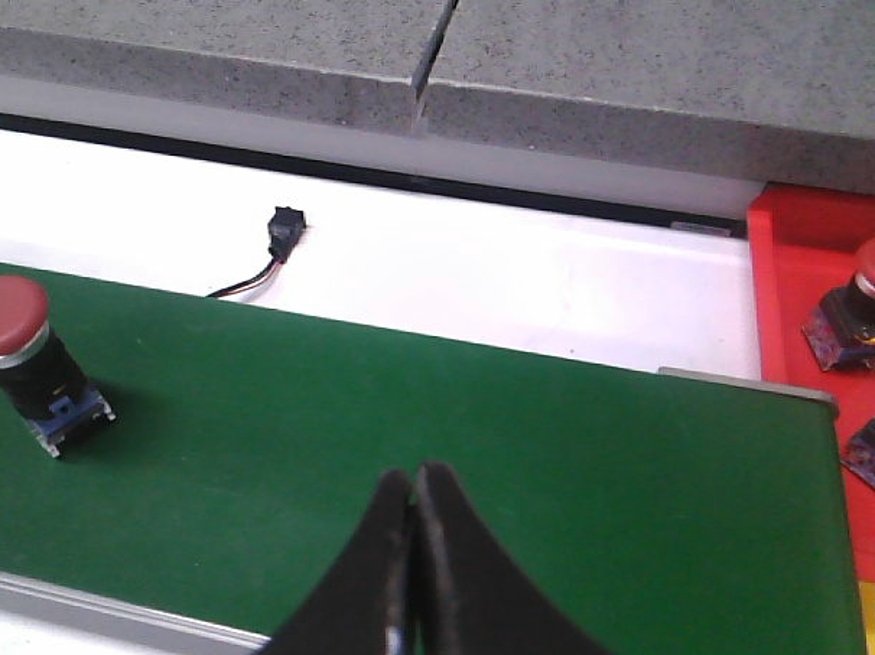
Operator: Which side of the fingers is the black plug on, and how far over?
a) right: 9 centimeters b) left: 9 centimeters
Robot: b) left: 9 centimeters
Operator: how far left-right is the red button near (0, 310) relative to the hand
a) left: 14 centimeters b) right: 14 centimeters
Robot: a) left: 14 centimeters
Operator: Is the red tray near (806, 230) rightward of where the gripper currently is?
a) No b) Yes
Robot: b) Yes
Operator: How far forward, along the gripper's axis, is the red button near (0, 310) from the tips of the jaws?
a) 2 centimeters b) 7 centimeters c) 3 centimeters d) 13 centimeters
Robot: d) 13 centimeters
